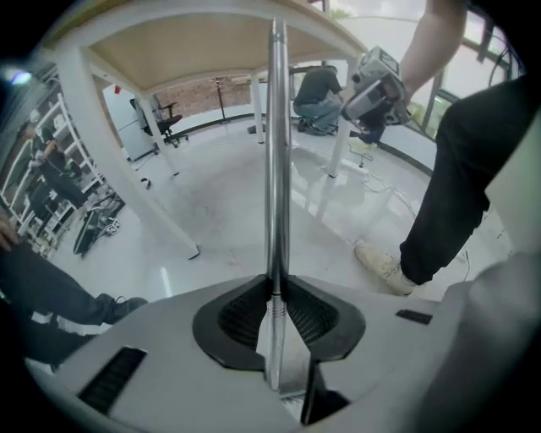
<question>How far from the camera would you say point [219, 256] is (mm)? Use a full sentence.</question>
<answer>Along the camera's viewing axis, point [219, 256] is 449 millimetres out.</answer>
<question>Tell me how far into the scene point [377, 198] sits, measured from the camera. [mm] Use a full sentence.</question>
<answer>Point [377, 198] is at a depth of 621 millimetres.</answer>
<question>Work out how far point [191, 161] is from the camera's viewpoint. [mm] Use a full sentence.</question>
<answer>The range from the camera to point [191, 161] is 1054 millimetres.</answer>
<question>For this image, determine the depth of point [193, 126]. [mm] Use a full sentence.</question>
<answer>The estimated depth of point [193, 126] from the camera is 2252 millimetres.</answer>
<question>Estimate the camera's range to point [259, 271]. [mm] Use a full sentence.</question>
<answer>The z-distance from the camera to point [259, 271] is 410 millimetres.</answer>
